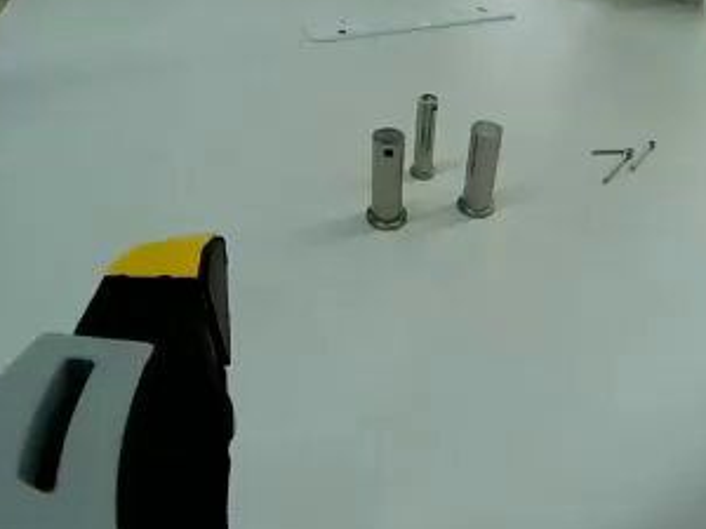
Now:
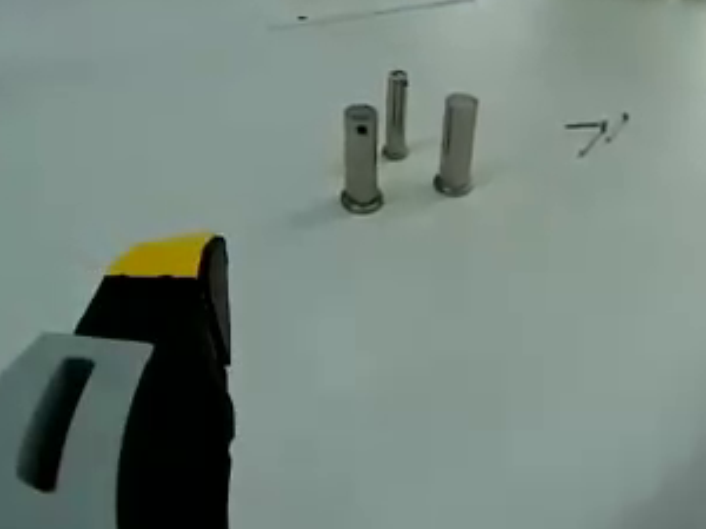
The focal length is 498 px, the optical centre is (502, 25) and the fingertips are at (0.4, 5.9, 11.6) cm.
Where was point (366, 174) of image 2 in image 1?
[391, 193]
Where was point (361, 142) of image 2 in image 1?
[387, 164]
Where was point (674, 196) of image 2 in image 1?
[694, 226]
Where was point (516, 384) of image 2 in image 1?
[523, 398]
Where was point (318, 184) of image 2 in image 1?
[343, 200]
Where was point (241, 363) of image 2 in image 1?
[243, 366]
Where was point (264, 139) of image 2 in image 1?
[295, 155]
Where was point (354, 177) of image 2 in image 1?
[379, 195]
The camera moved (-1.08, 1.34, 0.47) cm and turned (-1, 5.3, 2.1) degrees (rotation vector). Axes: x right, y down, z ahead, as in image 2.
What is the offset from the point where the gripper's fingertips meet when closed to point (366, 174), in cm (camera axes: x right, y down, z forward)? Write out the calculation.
Same point in image 1: (391, 193)
Lens distortion: too large to triangulate
Depth by eye ≈ 26.8 cm
Right of the camera ≈ -7.7 cm
Down from the camera ≈ 8.5 cm
From the fingertips = (right, down, depth) - fingertips = (-7.7, 8.5, 26.8) - (0.4, 5.9, 11.6) = (-8.1, 2.6, 15.2) cm
Between the fingers? no
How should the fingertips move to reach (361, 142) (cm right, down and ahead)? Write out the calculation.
Same point in image 1: (387, 164)
Lens distortion: too large to triangulate
Depth by eye ≈ 26.1 cm
Right of the camera ≈ -7.8 cm
Down from the camera ≈ 6.4 cm
From the fingertips = (right, down, depth) - fingertips = (-7.8, 6.4, 26.1) - (0.4, 5.9, 11.6) = (-8.2, 0.5, 14.5) cm
Between the fingers? no
